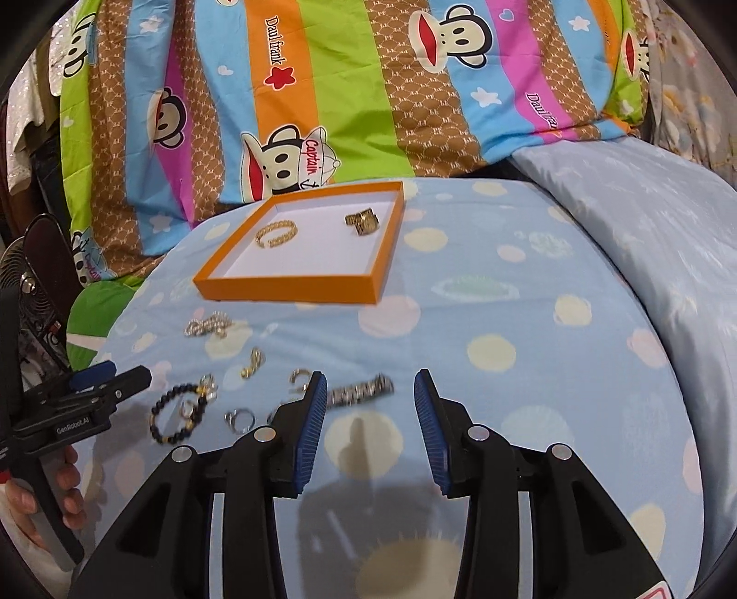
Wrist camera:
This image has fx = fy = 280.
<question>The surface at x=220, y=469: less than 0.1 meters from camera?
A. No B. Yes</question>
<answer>B.</answer>
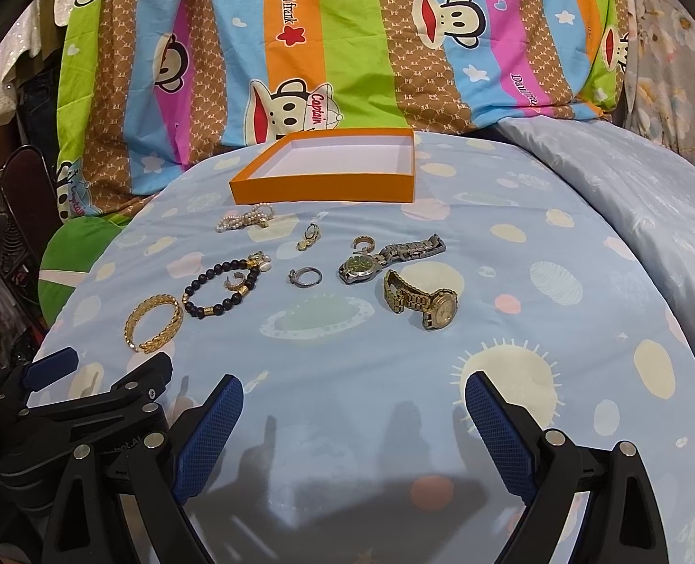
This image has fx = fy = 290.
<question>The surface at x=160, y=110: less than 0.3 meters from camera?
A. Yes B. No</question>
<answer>B.</answer>
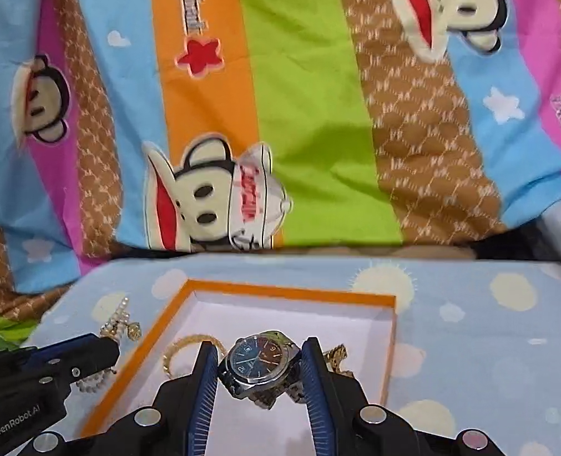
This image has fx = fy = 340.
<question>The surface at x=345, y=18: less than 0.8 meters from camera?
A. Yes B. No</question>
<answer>A.</answer>
